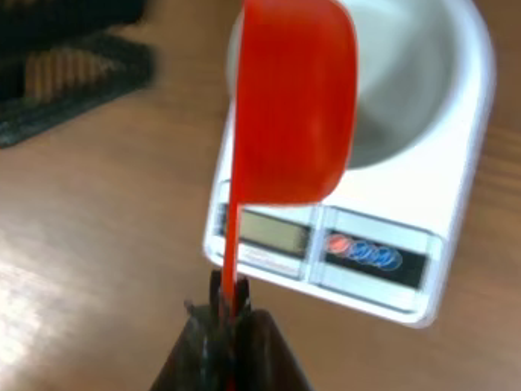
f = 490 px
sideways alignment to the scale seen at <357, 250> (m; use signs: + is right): +0.074
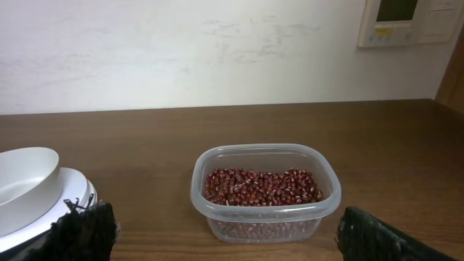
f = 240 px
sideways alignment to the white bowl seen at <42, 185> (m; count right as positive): -0.205
